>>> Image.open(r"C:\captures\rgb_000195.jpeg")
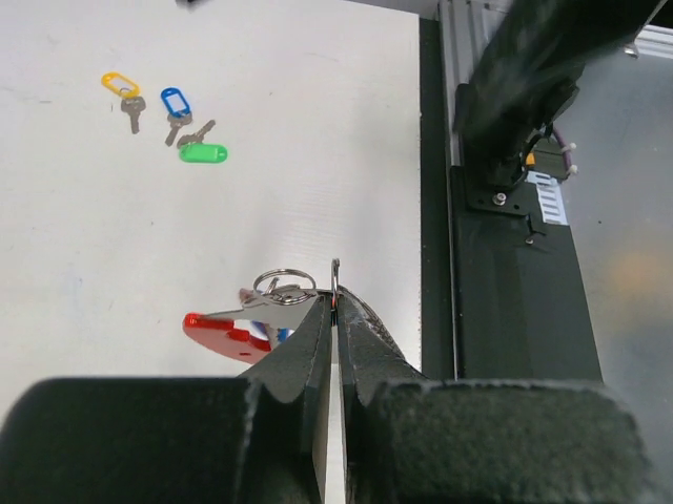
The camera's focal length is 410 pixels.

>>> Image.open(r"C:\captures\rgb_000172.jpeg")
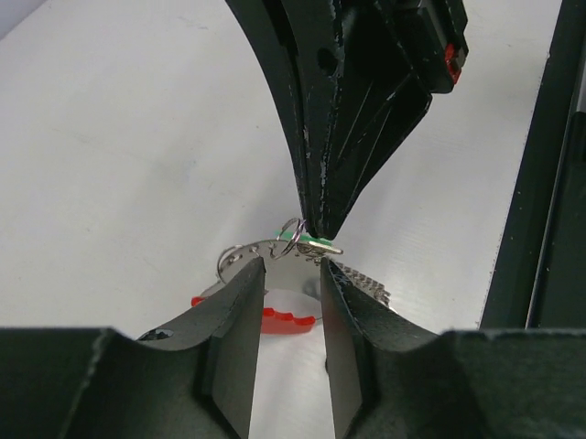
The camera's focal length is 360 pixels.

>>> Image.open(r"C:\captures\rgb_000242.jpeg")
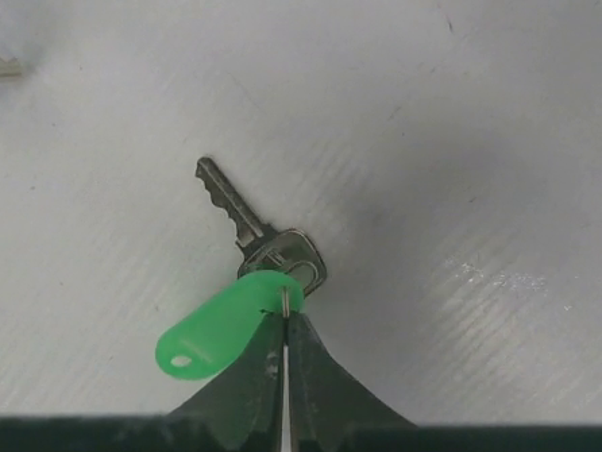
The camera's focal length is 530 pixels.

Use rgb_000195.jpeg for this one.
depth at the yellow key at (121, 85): 46.1 cm.
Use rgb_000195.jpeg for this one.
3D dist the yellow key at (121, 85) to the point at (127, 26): 10.7 cm.
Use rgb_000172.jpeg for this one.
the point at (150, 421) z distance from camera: 4.1 cm.
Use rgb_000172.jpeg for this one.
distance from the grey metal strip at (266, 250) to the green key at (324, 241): 2.8 cm.
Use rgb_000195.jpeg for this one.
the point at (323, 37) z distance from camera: 54.9 cm.
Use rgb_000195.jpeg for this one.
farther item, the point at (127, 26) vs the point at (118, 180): The point at (127, 26).
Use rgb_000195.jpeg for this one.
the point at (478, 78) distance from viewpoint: 40.3 cm.
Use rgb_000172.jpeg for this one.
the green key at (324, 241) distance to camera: 17.5 cm.
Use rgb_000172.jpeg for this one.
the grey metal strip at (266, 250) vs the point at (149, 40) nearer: The grey metal strip at (266, 250).
